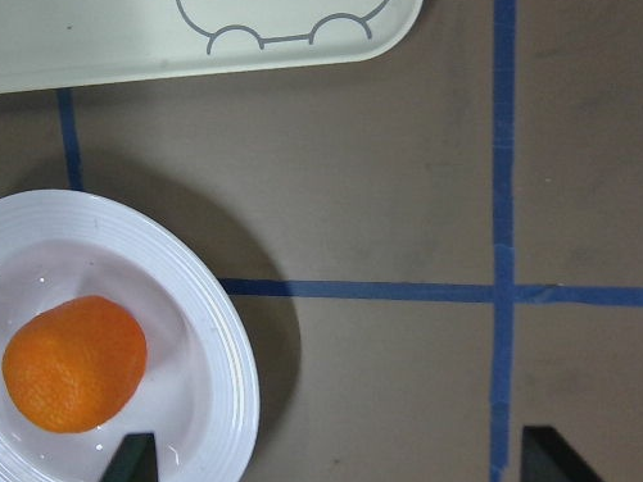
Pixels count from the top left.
Estimate the camera's range to point (392, 365).
=> 34.1 centimeters
Camera-to-point (195, 236) range?
=> 34.5 centimeters
How far is point (360, 253) from me, looking through this camera?
=> 32.7 centimeters
Can you estimate how far point (360, 253) is from point (195, 236)?
=> 9.6 centimeters
